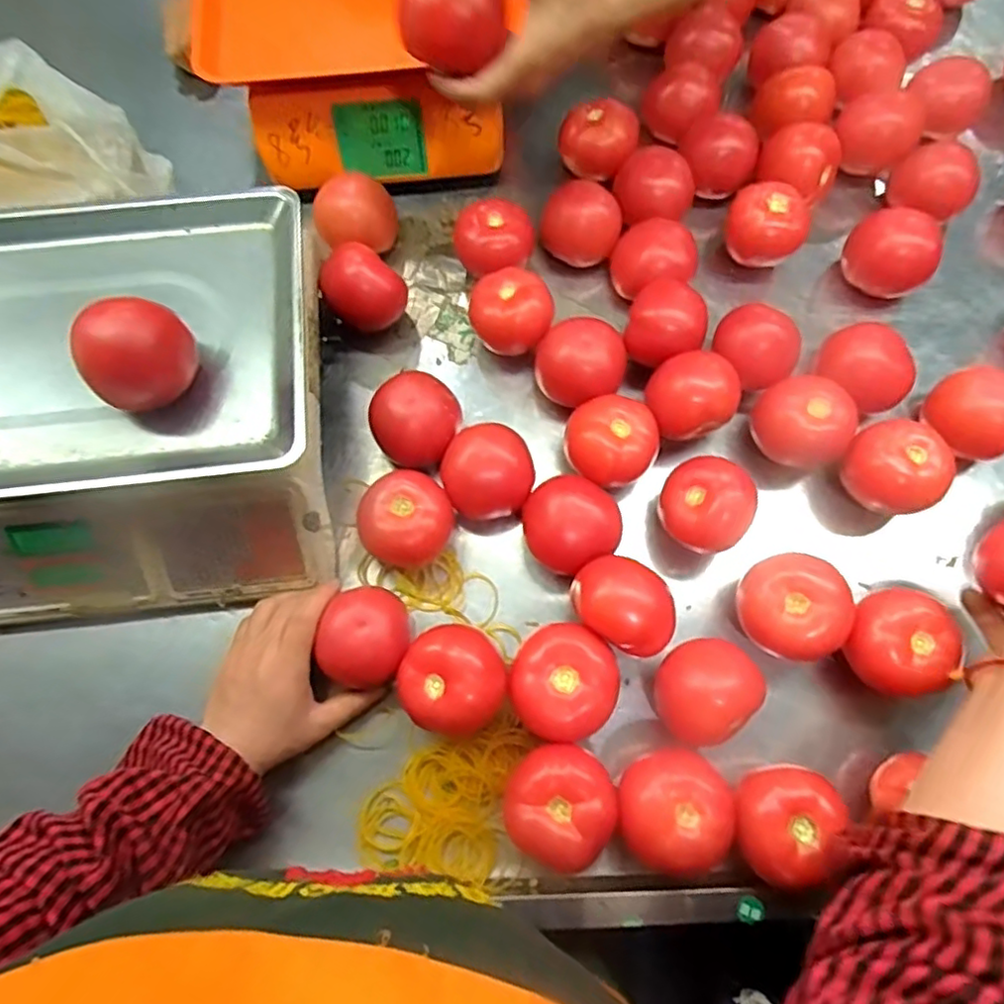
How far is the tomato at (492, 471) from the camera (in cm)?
51.9
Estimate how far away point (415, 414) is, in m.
0.50
